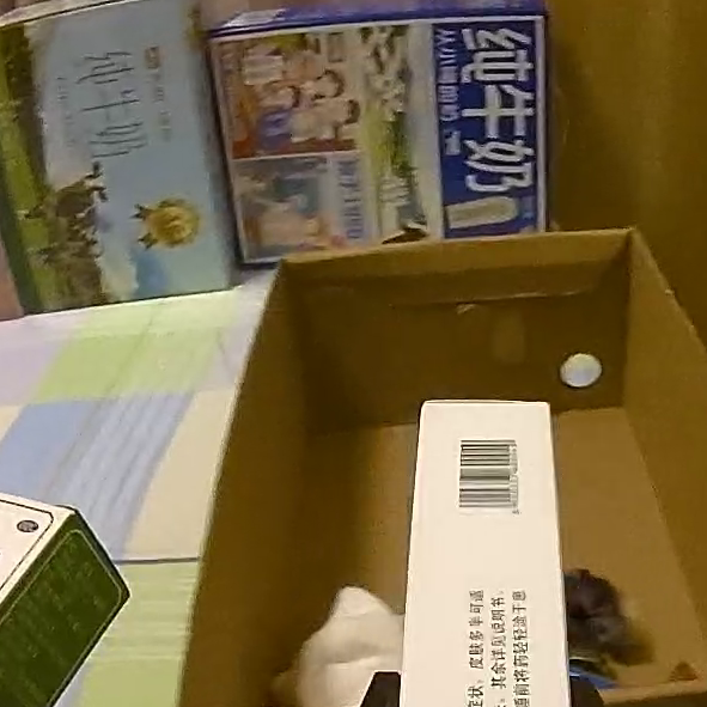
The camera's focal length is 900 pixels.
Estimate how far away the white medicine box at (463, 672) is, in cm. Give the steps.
Real size ≈ 2.4 cm
Opposite edges: (400, 672), (568, 672)
Apparent size = 568 - 400 = 168 px
Distance = focal length × real size / apparent size = 900 × 2.4 / 168 = 12.9 cm
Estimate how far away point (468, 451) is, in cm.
15.5
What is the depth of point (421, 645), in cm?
12.7
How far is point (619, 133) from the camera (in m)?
0.813
